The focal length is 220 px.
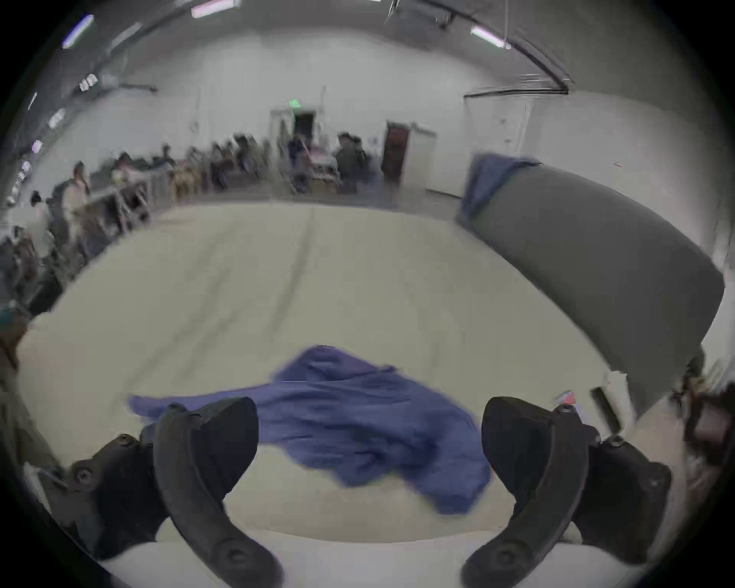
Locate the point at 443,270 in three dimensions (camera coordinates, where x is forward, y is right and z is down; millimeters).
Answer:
(723, 263, -86)

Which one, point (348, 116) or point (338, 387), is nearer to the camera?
point (338, 387)

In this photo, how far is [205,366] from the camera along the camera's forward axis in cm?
29.9

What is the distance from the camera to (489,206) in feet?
3.292

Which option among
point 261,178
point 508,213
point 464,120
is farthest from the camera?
point 464,120

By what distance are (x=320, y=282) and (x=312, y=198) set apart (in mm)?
3492

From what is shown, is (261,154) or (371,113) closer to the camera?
(261,154)

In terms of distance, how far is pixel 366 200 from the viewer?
4099 millimetres

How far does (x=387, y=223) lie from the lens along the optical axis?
107.1cm

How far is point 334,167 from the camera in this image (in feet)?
9.940

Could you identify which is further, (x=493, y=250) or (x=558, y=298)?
(x=493, y=250)

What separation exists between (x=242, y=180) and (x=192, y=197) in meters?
1.195

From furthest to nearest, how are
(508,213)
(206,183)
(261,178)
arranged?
1. (261,178)
2. (206,183)
3. (508,213)

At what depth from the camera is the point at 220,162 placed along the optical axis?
11.055 ft

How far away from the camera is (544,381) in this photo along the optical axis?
0.369 m

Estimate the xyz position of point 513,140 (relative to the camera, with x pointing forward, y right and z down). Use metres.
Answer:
(5.119, 4.966, -5.273)

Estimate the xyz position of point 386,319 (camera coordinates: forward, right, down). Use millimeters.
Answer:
(477, 42, 54)

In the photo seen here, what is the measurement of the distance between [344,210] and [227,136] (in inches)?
280.17

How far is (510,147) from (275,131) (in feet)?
25.275

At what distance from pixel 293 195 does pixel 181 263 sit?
3.659 meters

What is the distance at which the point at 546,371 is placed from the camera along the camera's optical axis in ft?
1.286

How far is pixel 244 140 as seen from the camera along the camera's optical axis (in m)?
3.217

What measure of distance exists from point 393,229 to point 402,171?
21.931 feet
